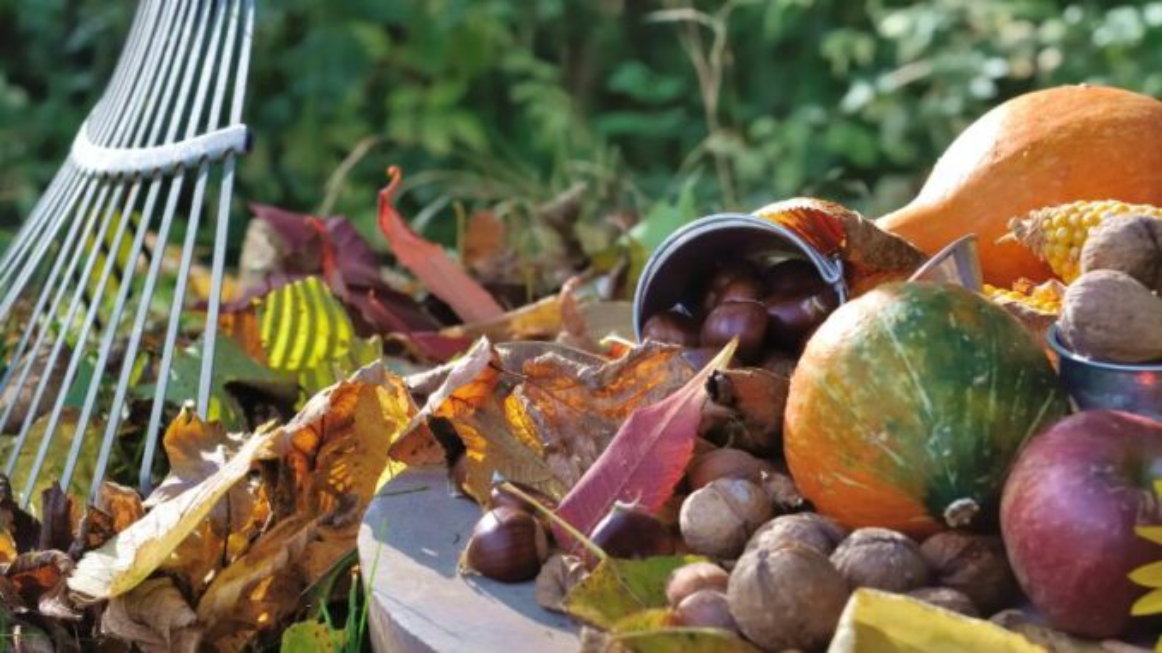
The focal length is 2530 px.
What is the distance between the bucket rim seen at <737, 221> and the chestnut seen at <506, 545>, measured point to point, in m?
0.171 metres.
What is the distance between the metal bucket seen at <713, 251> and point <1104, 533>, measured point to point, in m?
0.280 metres.
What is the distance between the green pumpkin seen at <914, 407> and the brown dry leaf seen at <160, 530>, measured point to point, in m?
0.292 metres.
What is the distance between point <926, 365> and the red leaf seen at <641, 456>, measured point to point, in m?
0.108 metres.
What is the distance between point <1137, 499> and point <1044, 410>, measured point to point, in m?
0.071 metres.
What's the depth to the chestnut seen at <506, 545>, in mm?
883 millimetres.
